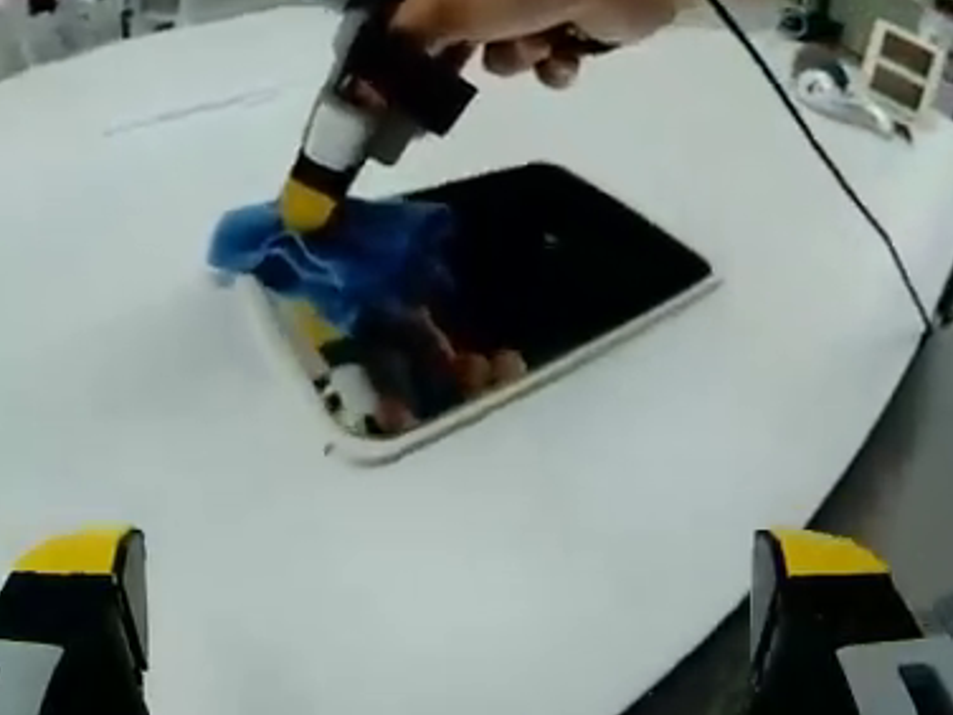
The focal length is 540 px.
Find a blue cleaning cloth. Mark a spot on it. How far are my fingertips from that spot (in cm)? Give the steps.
Where the fingertips would meet: at (423, 503), depth ≈ 12.4 cm
Blue cleaning cloth: at (373, 259), depth ≈ 25.9 cm
Forward = object depth - fingertip depth = 25.9 - 12.4 = 13.5 cm
Right of the fingertips ≈ -2.7 cm
Down from the fingertips ≈ -6.8 cm
Straight-line distance = √(forward² + right² + down²) = √(13.5² + (-2.7)² + (-6.8)²) = 15.4 cm
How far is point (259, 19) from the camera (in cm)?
90.7
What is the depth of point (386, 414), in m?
0.207
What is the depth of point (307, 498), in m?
0.181
